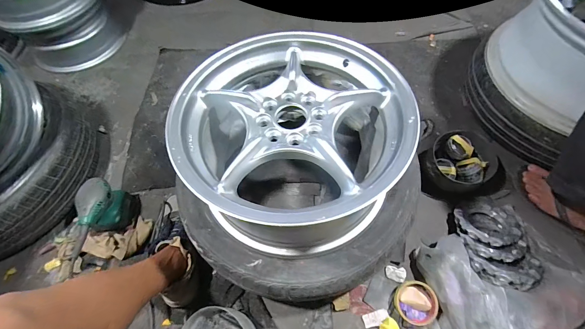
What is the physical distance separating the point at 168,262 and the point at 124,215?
24.5 cm

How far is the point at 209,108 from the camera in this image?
21.29 inches

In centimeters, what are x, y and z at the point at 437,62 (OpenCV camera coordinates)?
(49.6, -34.8, 94.7)

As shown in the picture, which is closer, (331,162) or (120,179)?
(331,162)

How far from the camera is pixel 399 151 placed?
0.425 m

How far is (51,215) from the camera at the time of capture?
2.308 ft

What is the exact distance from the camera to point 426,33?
101.9 centimetres

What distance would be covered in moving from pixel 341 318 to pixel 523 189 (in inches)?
22.22

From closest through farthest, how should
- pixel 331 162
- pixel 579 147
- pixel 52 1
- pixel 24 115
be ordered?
1. pixel 331 162
2. pixel 579 147
3. pixel 24 115
4. pixel 52 1

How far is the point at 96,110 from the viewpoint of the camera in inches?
37.83

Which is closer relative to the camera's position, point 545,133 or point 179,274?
point 179,274

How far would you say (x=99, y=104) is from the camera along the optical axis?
0.968 meters

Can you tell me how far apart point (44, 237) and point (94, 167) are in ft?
0.703

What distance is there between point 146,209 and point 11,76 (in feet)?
1.624

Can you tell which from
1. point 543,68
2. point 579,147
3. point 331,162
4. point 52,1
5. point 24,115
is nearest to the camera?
point 331,162

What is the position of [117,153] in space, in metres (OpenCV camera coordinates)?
(-0.541, -0.034, 0.855)

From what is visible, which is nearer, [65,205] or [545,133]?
[545,133]

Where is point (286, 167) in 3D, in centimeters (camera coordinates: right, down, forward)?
(-1.6, 0.8, 77.3)

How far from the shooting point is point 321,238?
51.0cm

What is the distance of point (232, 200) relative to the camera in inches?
16.44

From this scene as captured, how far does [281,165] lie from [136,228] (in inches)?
16.13

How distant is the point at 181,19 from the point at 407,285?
4.006 feet

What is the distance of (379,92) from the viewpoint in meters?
0.493
